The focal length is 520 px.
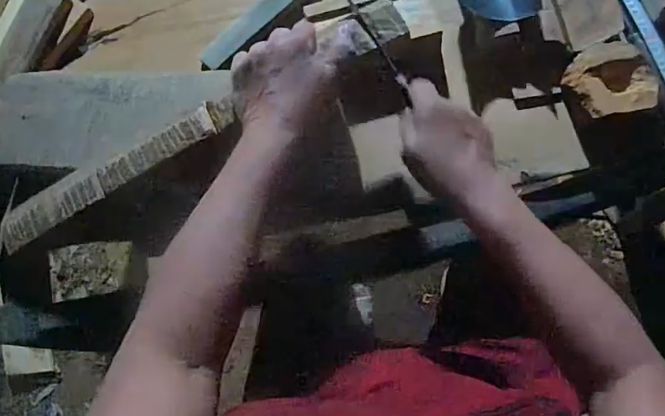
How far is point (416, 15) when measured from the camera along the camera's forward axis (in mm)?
540

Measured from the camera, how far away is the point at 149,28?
0.627 m

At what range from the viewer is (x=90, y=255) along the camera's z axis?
135.4 centimetres

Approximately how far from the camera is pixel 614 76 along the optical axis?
1.590 feet

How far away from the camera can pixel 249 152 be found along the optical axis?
0.404 metres

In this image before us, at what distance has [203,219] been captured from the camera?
0.371 metres
